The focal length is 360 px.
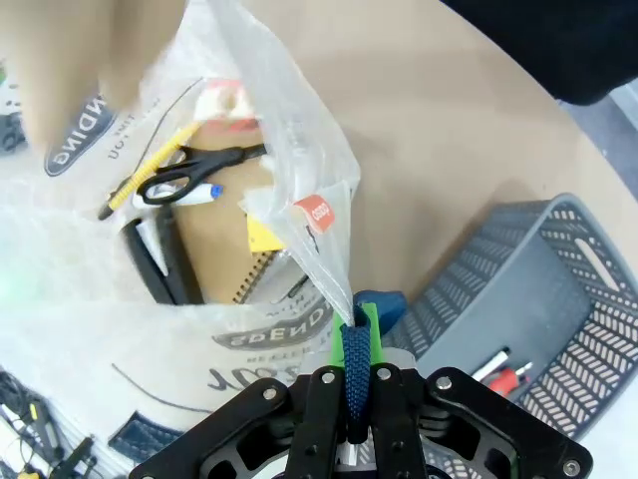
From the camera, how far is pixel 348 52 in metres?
0.35

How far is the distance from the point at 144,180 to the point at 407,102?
277 millimetres

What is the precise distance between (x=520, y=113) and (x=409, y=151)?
0.15 m

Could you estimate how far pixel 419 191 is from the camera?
35.6 cm

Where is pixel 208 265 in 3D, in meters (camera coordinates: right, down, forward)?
(-0.110, 0.018, 0.333)

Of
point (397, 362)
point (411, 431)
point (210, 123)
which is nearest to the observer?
point (411, 431)

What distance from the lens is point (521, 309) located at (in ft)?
1.13

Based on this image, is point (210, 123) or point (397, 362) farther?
point (210, 123)

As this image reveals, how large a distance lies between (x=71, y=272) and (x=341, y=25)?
15.92 inches

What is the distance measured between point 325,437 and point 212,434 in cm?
3.1

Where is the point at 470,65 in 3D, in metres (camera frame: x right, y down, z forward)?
(0.163, -0.203, 0.347)

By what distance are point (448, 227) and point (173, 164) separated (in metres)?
0.28

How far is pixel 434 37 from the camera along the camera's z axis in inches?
13.60

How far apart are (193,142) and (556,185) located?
15.66 inches

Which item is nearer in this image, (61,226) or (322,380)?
(322,380)

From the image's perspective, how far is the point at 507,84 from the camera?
1.143ft

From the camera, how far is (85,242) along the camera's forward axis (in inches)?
13.06

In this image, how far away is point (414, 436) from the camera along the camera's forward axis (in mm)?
79

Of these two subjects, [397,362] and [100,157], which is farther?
[100,157]

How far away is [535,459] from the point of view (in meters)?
0.07

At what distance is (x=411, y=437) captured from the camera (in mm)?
78

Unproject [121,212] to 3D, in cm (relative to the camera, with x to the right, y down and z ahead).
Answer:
(-20.6, -3.6, 32.7)

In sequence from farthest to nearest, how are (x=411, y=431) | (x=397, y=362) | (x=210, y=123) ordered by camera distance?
(x=210, y=123), (x=397, y=362), (x=411, y=431)
